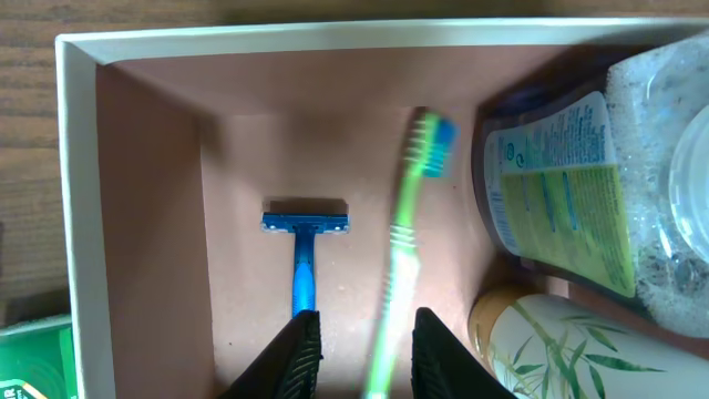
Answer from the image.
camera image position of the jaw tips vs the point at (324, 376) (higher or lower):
Higher
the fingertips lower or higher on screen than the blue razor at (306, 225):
Lower
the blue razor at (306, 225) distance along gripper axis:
80 millimetres
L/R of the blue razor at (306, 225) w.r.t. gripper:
Left
